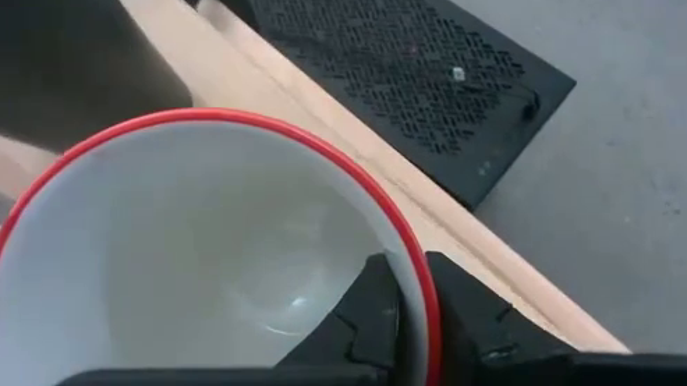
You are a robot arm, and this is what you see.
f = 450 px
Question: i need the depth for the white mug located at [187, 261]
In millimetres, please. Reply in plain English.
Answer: The depth of the white mug located at [187, 261] is 131 millimetres.

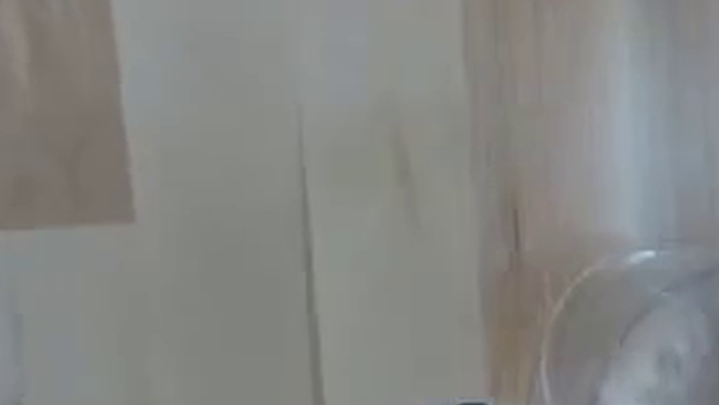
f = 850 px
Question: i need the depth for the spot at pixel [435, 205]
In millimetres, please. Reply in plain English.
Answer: The depth of the spot at pixel [435, 205] is 229 millimetres.

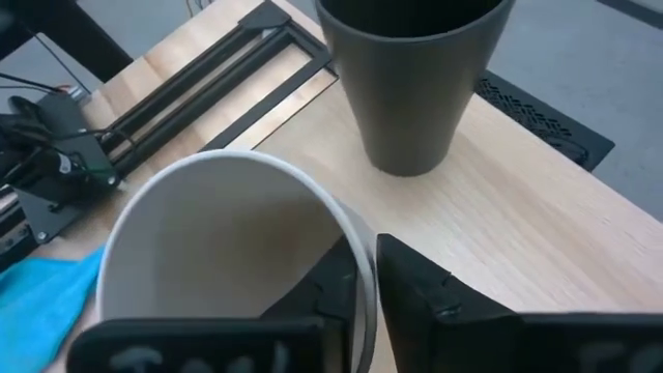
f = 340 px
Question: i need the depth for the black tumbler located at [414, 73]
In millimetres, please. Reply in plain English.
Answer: The depth of the black tumbler located at [414, 73] is 125 millimetres.

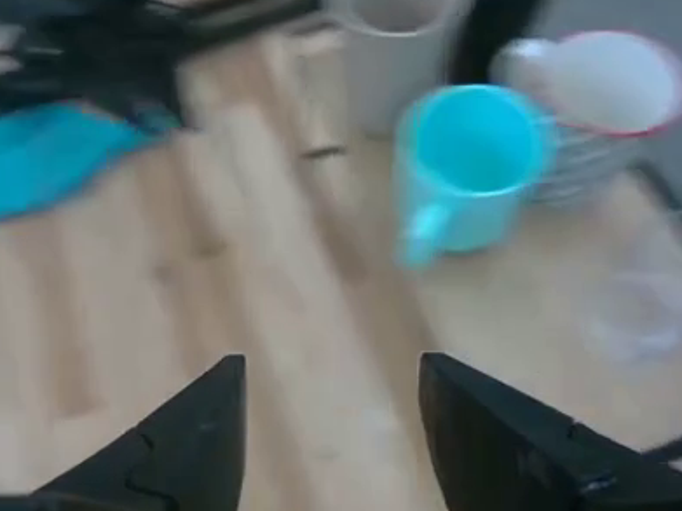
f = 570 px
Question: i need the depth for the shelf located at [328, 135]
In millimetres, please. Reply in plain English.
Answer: The depth of the shelf located at [328, 135] is 669 millimetres.

